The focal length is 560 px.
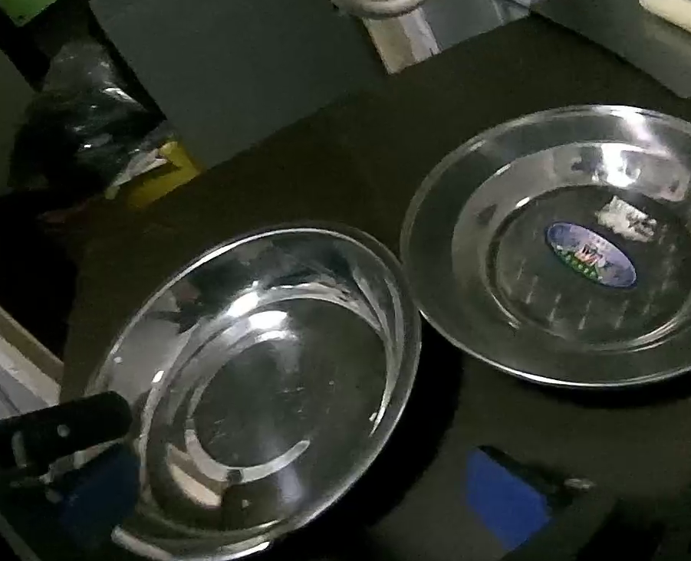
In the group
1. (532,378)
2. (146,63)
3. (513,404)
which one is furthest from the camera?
(146,63)

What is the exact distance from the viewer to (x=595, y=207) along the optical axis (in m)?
0.237

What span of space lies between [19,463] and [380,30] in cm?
65.2

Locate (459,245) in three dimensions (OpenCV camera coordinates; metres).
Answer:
(0.049, -0.015, 0.243)

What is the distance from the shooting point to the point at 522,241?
0.797 feet

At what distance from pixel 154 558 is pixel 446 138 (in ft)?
0.874

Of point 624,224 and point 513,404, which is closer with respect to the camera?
point 513,404

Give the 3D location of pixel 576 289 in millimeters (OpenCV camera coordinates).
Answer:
(93, 3, 217)

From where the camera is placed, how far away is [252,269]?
271 mm

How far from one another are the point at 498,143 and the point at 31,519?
0.803 feet

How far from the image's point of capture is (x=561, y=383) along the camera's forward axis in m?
0.166

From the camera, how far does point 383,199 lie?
0.309m

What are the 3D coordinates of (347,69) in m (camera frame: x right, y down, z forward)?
(0.007, -0.398, 1.024)

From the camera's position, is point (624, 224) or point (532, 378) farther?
point (624, 224)

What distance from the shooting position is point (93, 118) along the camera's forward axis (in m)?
1.442

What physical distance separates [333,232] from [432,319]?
2.69 inches

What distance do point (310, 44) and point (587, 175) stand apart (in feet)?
2.757

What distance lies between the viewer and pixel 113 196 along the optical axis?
1517mm

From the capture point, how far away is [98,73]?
58.01 inches

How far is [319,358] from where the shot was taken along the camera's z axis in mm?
242

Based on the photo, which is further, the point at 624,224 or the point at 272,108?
the point at 272,108

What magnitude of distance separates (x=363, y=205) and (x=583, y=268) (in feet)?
0.433

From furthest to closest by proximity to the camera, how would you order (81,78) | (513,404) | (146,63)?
1. (81,78)
2. (146,63)
3. (513,404)
